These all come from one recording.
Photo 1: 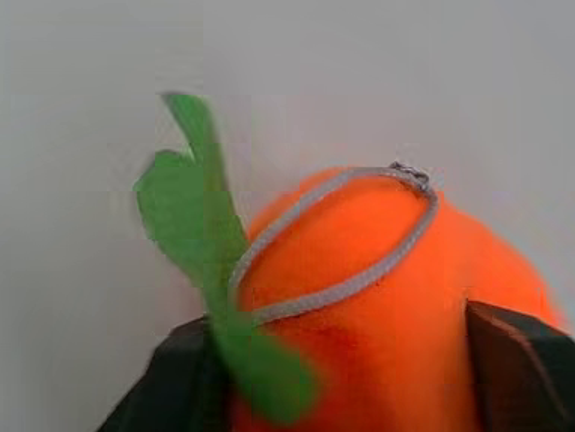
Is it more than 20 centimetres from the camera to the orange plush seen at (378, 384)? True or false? False
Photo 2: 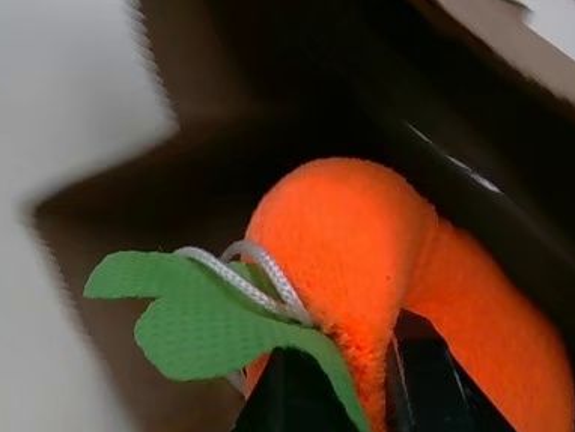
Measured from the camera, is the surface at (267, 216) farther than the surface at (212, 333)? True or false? True
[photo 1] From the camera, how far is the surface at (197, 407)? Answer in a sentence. The surface at (197, 407) is at a depth of 7 centimetres.
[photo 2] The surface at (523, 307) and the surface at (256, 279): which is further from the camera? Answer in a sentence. For the surface at (523, 307) versus the surface at (256, 279), the deeper object is the surface at (523, 307).
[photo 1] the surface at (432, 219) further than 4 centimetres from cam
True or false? True
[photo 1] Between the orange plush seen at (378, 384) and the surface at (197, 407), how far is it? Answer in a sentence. The distance from the surface at (197, 407) to the orange plush seen at (378, 384) is 3 centimetres.
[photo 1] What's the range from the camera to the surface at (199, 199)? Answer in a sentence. Seen from the camera, the surface at (199, 199) lies at a depth of 10 centimetres.
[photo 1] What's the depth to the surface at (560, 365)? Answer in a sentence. The estimated depth of the surface at (560, 365) from the camera is 7 centimetres.
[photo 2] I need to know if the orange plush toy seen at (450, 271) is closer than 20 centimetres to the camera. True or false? True
